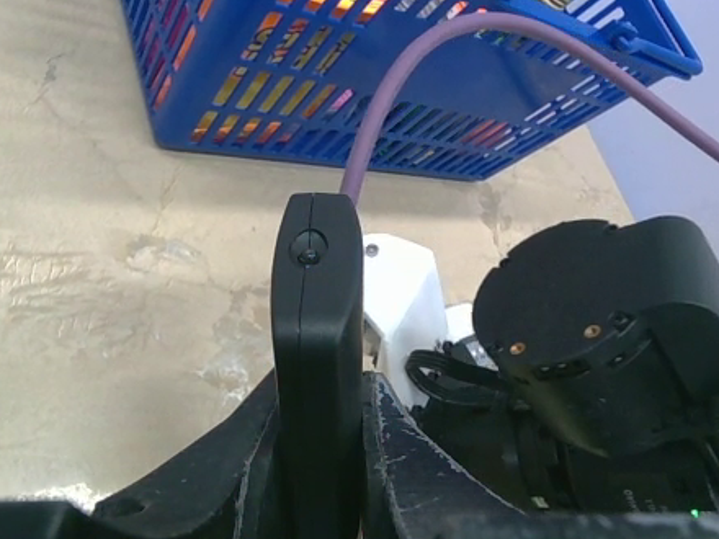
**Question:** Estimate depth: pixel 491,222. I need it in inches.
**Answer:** 23.4 inches from the camera.

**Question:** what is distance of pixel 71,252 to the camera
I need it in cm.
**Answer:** Roughly 34.1 centimeters.

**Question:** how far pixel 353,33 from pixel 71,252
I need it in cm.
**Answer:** Just about 19.2 centimeters.

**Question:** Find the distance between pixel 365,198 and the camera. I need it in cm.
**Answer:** It's 50.5 centimeters away.

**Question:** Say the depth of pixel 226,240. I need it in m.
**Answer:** Pixel 226,240 sits about 0.406 meters away.

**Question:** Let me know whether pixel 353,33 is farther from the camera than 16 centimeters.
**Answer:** Yes.

